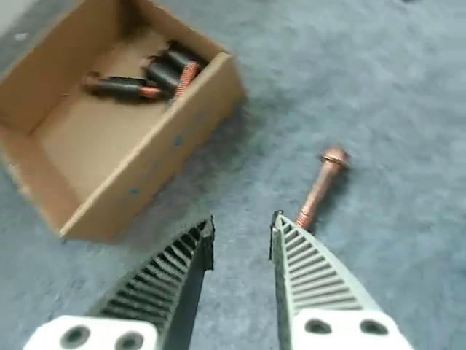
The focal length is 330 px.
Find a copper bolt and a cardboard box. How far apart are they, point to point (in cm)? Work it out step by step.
Copper bolt: pixel (336, 160), depth ≈ 20.4 cm
Cardboard box: pixel (89, 158), depth ≈ 27.5 cm
Gap across the image ≈ 18.3 cm
Depth gap = 27.5 - 20.4 = 7.1 cm
Straight-line distance = √(gap across the image² + depth gap²) = √(18.3² + 7.1²) = 19.6 cm
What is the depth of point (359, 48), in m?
0.234
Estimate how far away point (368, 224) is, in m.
0.197
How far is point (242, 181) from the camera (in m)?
0.229
